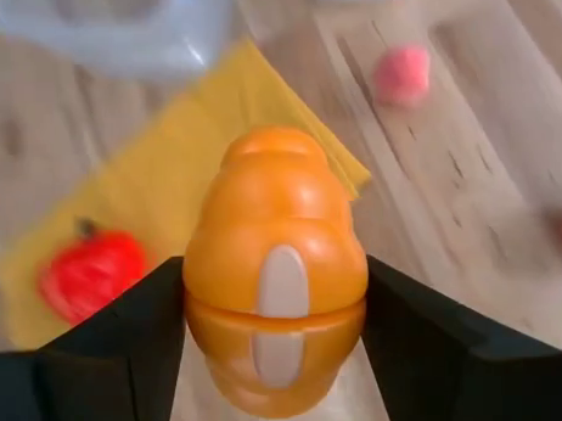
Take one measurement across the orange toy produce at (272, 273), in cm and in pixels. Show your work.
Physical span ≈ 4.0 cm
Edge pixels: (184, 273), (366, 273)
Apparent span = 366 - 184 = 182 px
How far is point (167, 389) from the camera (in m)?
0.085
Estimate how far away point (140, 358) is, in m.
0.068
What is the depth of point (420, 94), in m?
0.212
